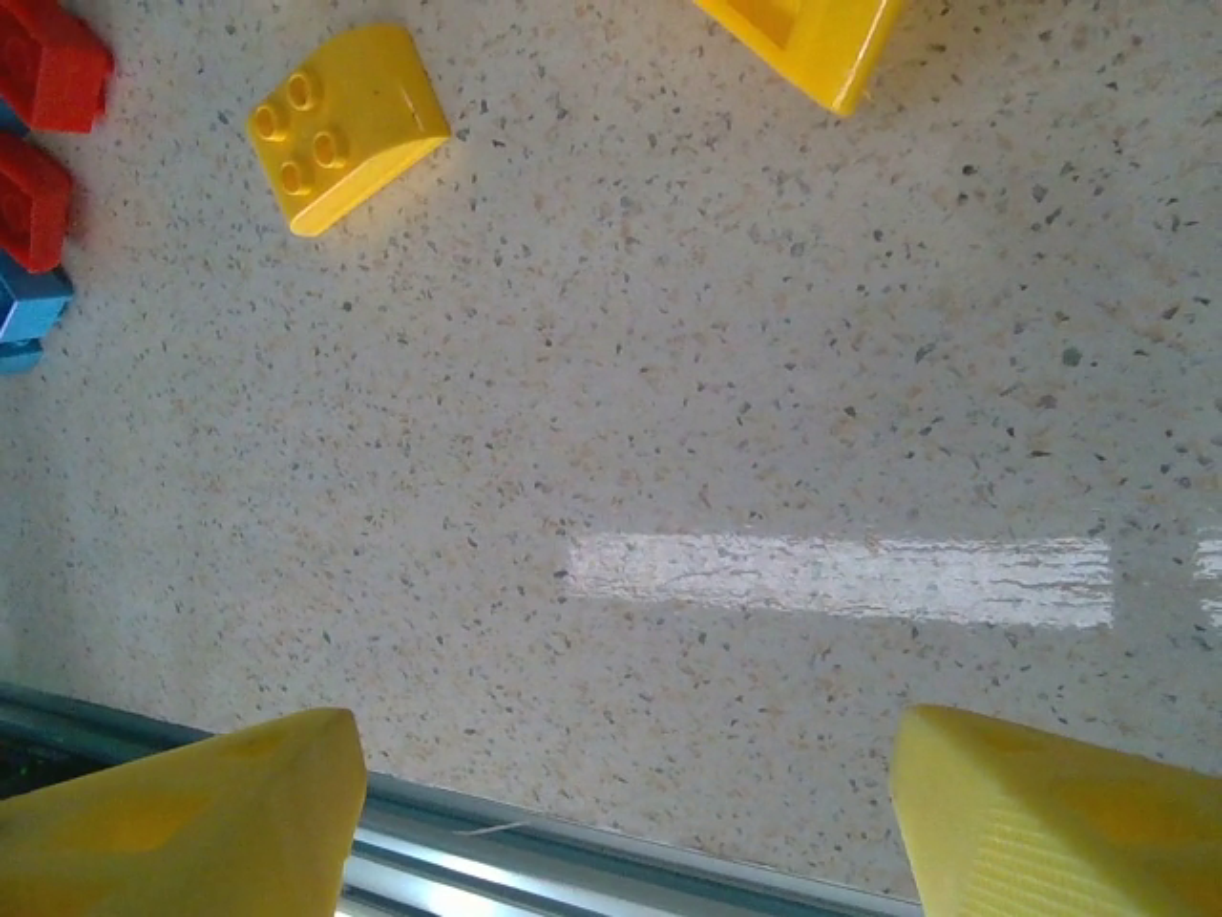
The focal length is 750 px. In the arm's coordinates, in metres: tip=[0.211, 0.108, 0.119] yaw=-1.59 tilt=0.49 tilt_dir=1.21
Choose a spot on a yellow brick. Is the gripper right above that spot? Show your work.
Yellow brick: at (346, 125)
Going straight down, the gripper lands at: (823, 485)
Error right in the image ≈ -0.126 m
Error up in the image ≈ 0.090 m
Image right, in the arm's axes = (cos(yaw), sin(yaw)) = (cos(-1.59), sin(-1.59)) = (-0.019, -1.000)
Image up, in the arm's axes = (-sin(yaw), cos(yaw)) = (1.000, -0.019)
Move = error right × image right + error up × image up = -0.126 × (-0.019, -1.000) + 0.090 × (1.000, -0.019) = (0.092, 0.124) m
New position = tip + move = (0.211, 0.108) + (0.092, 0.124) = (0.303, 0.232) m
Distance to move = √(0.092² + 0.124²) = 0.154 m
Lined up (within 0.02 m)? 0.154 ≥ 0.02, so no
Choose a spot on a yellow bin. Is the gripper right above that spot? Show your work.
Yellow bin: at (814, 41)
Going straight down, the gripper lands at: (823, 485)
Error right in the image ≈ 0.002 m
Error up in the image ≈ 0.091 m
Image right, in the arm's axes = (cos(yaw), sin(yaw)) = (cos(-1.59), sin(-1.59)) = (-0.019, -1.000)
Image up, in the arm's axes = (-sin(yaw), cos(yaw)) = (1.000, -0.019)
Move = error right × image right + error up × image up = 0.002 × (-0.019, -1.000) + 0.091 × (1.000, -0.019) = (0.091, -0.004) m
New position = tip + move = (0.211, 0.108) + (0.091, -0.004) = (0.302, 0.104) m
Distance to move = √(0.091² + (-0.004)²) = 0.091 m
Lined up (within 0.02 m)? 0.091 ≥ 0.02, so no
